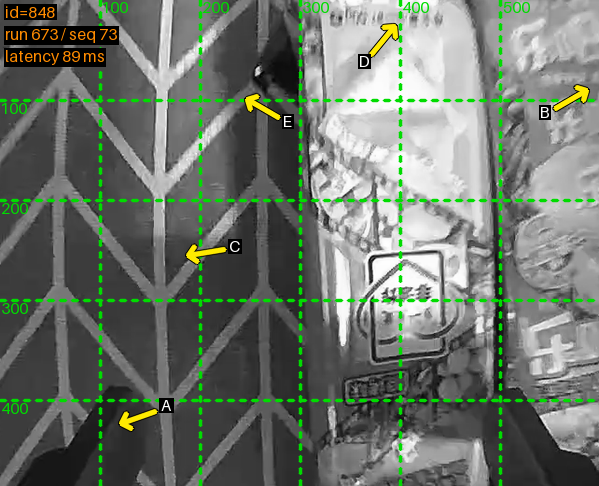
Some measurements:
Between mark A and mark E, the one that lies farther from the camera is mark E.
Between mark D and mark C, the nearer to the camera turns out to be mark D.
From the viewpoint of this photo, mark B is 10.5 centimetres away.
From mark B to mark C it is 10.4 centimetres.
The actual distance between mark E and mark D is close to 5.2 centimetres.
